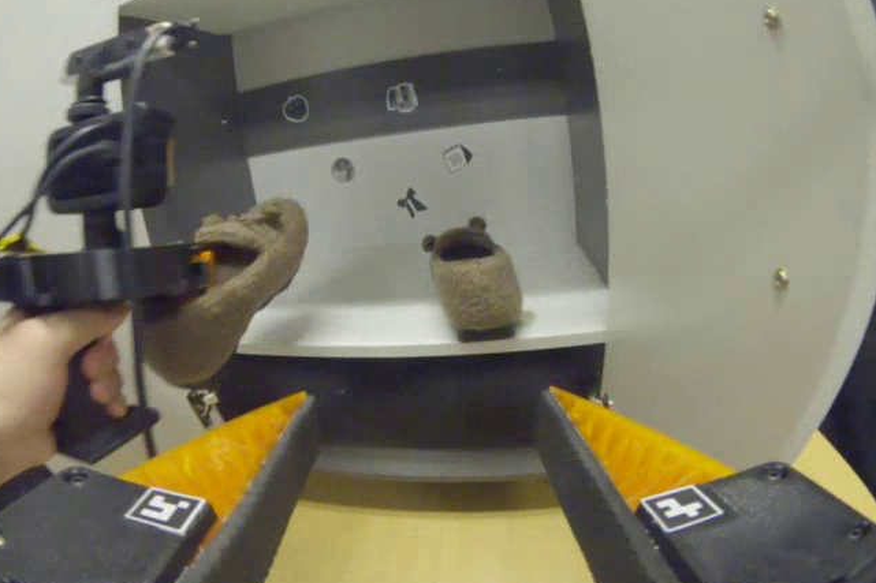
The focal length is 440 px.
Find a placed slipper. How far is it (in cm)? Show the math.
Location: (476, 283)
Opposite edges: (439, 297), (514, 268)
Apparent size = sqrt((514 - 439)**2 + (297 - 268)**2) = 80 px
Actual size ~ 7.0 cm
Distance = focal length * actual size / apparent size = 440 * 7.0 / 80 = 38.5 cm
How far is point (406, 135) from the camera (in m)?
0.651
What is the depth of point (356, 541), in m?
0.424
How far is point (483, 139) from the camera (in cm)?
63.3
